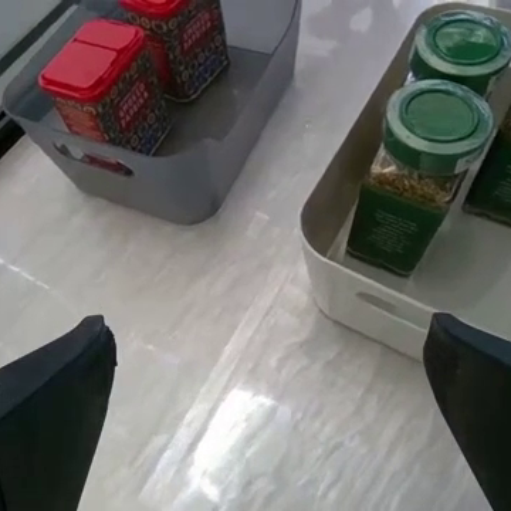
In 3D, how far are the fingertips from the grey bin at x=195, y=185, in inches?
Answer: 7.2
